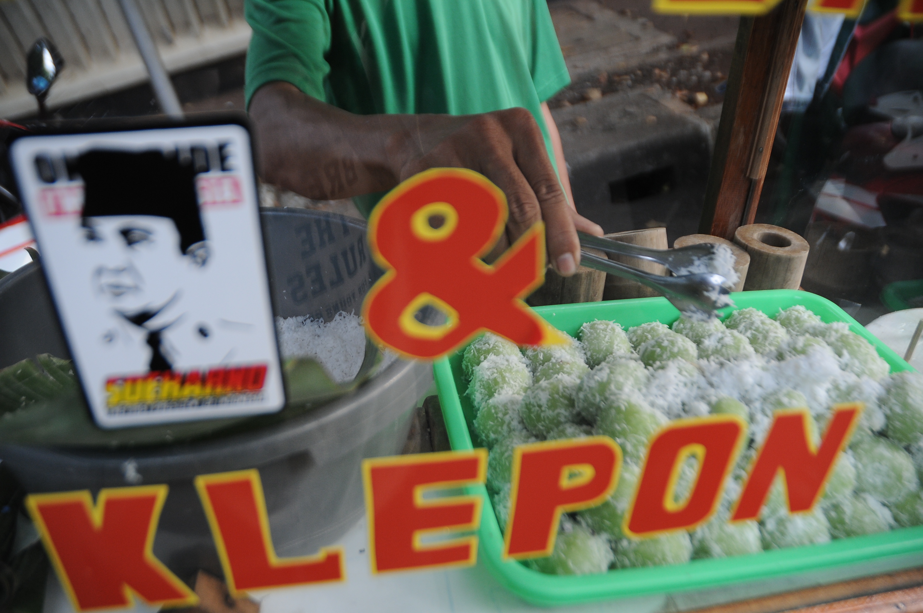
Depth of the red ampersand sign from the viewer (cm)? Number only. 28.9
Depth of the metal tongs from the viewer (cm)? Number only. 41.3
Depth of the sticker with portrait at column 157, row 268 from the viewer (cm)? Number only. 26.1
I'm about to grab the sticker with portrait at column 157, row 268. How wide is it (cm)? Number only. 12.5
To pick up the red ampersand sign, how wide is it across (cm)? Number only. 9.1
